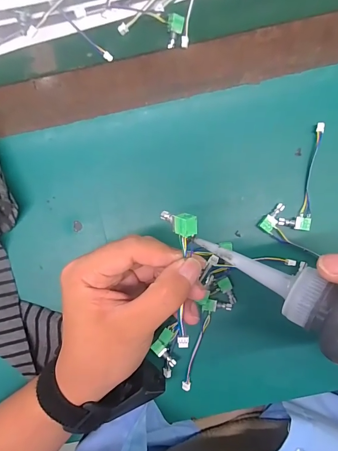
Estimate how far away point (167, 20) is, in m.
0.296
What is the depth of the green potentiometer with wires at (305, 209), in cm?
30.5
